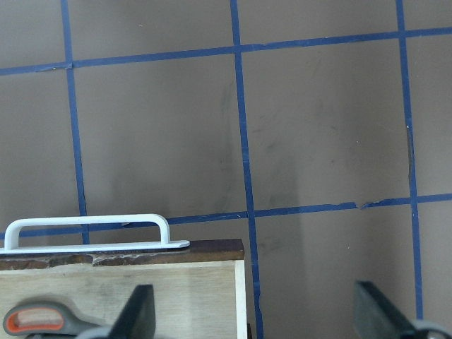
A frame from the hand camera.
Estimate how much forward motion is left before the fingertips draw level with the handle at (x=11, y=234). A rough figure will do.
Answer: approx. 10 inches
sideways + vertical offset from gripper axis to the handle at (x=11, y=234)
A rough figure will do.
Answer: left: 11 inches / down: 2 inches
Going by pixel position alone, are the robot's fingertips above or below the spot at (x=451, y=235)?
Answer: below
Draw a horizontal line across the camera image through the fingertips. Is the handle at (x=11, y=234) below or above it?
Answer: above
